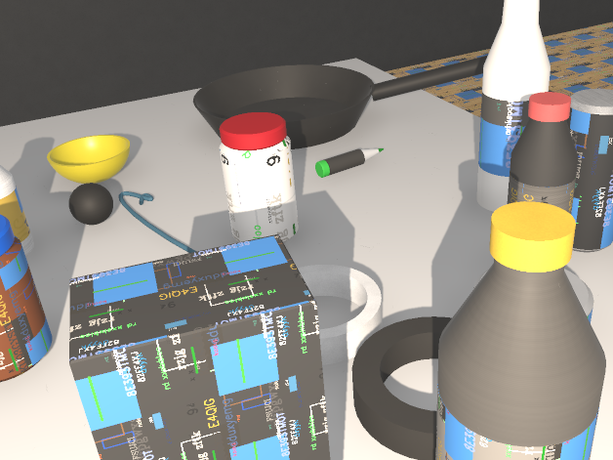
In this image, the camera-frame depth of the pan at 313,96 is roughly 39.2 inches.
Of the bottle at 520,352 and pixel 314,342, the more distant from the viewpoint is pixel 314,342.
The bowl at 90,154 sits 32.9 inches from the camera.
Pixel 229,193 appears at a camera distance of 24.4 inches.
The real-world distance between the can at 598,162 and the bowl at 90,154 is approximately 22.9 inches.
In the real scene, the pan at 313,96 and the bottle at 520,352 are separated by 31.0 inches, point to point.
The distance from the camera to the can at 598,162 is 21.3 inches.
